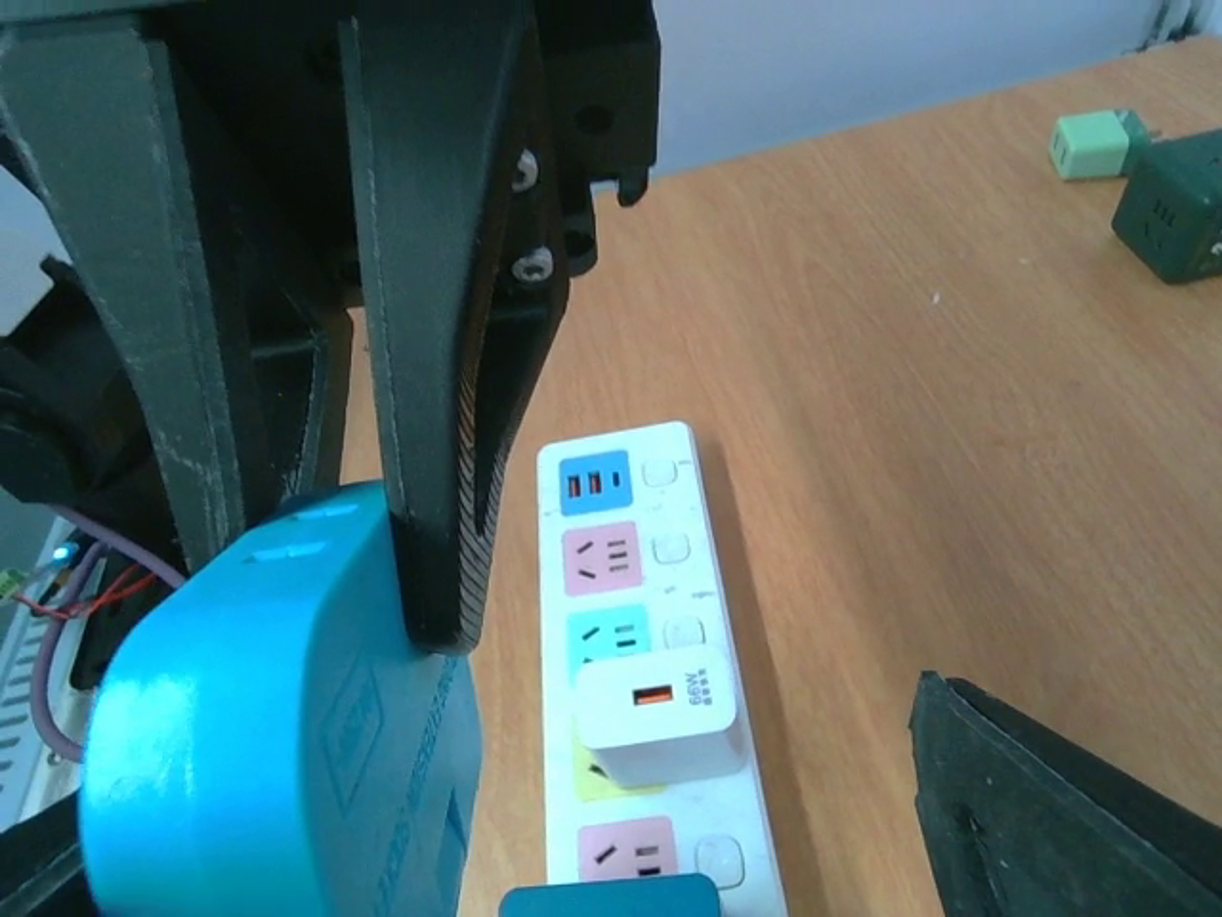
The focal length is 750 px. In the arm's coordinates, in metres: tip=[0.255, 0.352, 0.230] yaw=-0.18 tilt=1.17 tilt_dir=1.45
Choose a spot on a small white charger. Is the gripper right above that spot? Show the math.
Small white charger: at (659, 713)
Where the gripper would land: (677, 910)
Offset right in the picture ≈ -0.003 m
Offset up in the picture ≈ 0.054 m
Picture right, in the arm's axes = (cos(yaw), sin(yaw)) = (cos(-0.18), sin(-0.18)) = (0.984, -0.179)
Picture up, in the arm's axes = (-sin(yaw), cos(yaw)) = (0.179, 0.984)
Move = offset right × picture right + offset up × picture up = -0.003 × (0.984, -0.179) + 0.054 × (0.179, 0.984) = (0.007, 0.054) m
Goal = tip + move = (0.255, 0.352) + (0.007, 0.054) = (0.262, 0.406) m
Distance to move = √(0.007² + 0.054²) = 0.054 m
Lined up (within 0.02 m)? 0.054 ≥ 0.02, so no
